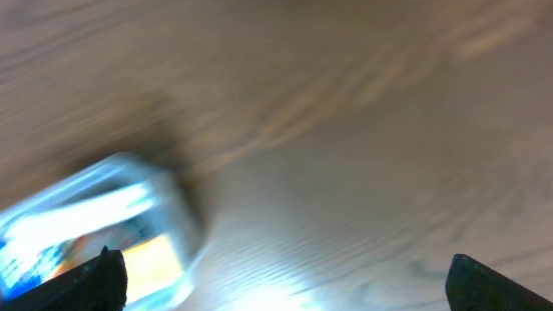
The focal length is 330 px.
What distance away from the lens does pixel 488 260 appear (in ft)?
1.135

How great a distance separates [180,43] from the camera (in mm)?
359

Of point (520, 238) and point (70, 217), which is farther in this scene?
point (520, 238)

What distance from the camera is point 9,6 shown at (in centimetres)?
36.6

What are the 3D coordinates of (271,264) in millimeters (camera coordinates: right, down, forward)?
(-5, 121, 358)

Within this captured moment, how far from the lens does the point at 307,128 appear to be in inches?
13.92

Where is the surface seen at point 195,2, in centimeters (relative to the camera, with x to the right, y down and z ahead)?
(-8.8, -16.7, 35.7)

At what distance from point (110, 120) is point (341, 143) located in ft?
0.839

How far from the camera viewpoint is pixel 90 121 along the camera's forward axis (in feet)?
1.200

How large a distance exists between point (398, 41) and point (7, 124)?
1.452 ft

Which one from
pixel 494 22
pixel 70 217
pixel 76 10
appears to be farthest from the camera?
pixel 76 10

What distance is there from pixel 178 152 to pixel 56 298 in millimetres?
301

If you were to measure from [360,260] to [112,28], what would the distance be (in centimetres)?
37.4

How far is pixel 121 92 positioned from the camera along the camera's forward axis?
36.4cm

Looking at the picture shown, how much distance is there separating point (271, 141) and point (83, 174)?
0.179m

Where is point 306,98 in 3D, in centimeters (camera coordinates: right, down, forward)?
(3.2, -6.2, 35.3)

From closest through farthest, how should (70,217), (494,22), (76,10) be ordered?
(70,217)
(494,22)
(76,10)

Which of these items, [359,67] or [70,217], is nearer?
[70,217]

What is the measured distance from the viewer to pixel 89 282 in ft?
0.260

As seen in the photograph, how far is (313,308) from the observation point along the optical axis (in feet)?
1.170

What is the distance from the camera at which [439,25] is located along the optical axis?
34.4 centimetres

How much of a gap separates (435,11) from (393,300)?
0.318m

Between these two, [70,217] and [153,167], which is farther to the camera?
[153,167]
